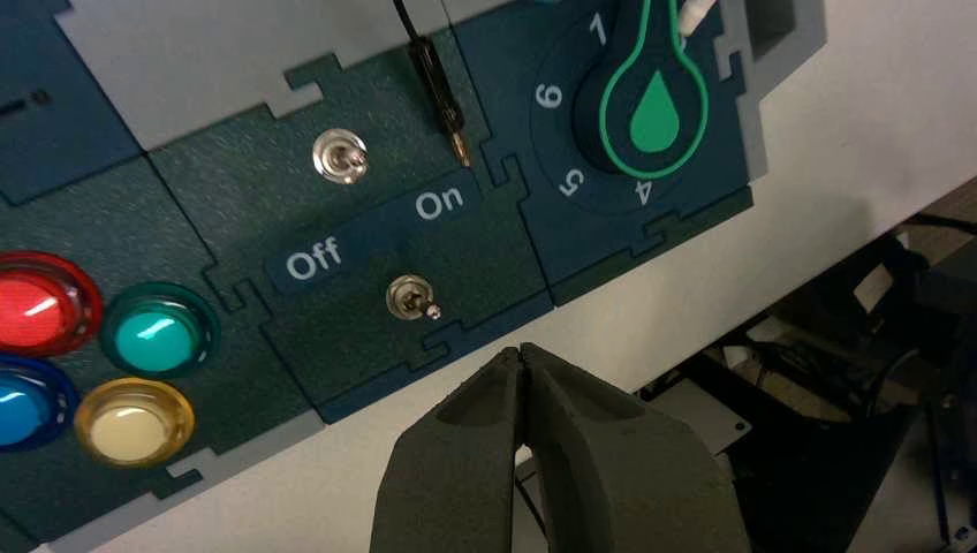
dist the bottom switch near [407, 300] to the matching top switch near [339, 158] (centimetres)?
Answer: 5.4 cm.
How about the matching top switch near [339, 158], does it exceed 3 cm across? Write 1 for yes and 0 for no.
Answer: 0
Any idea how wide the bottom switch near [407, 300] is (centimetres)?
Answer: 1.6 cm.
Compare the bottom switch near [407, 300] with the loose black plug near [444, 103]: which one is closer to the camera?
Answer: The loose black plug.
